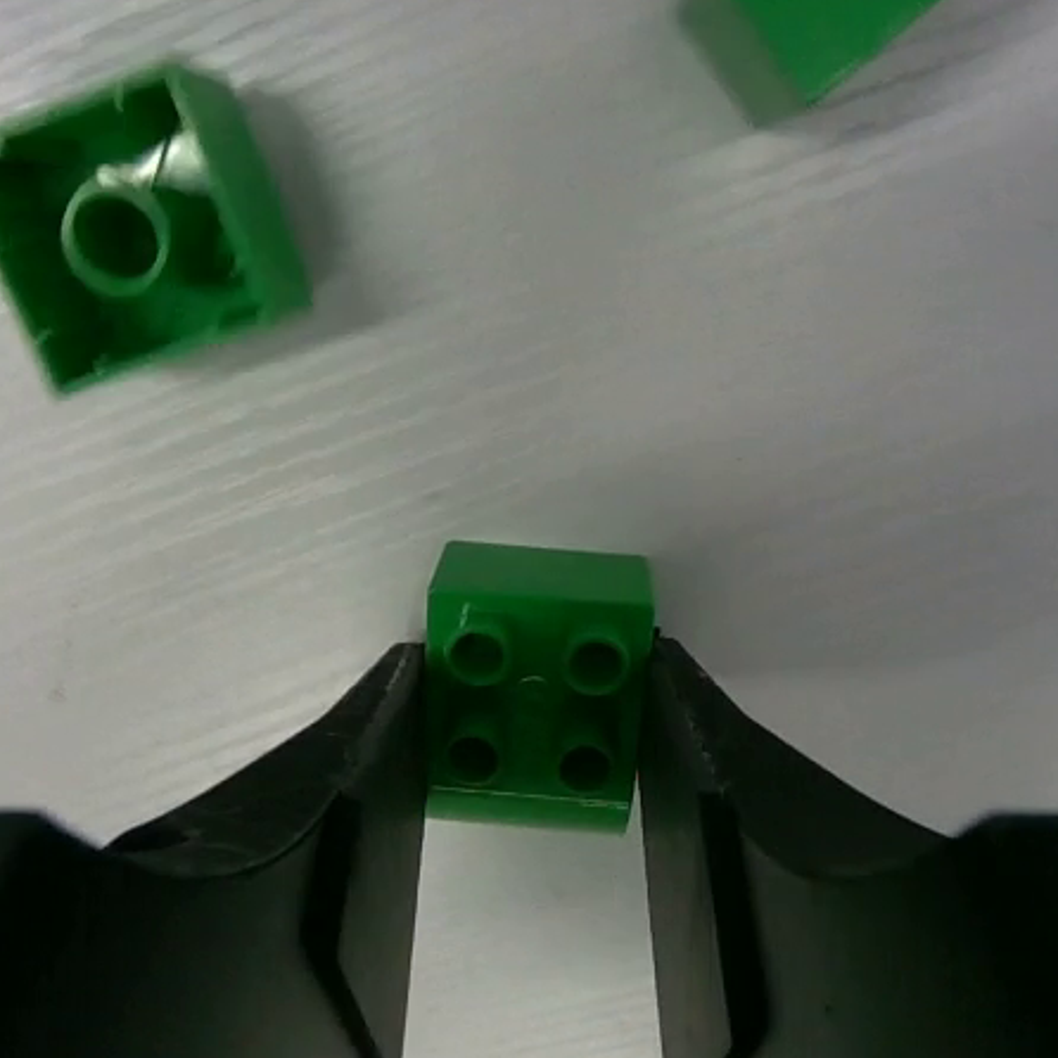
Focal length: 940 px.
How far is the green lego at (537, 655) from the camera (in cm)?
13.6
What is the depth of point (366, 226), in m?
0.130
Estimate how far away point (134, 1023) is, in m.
0.048
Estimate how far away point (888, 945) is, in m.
0.046
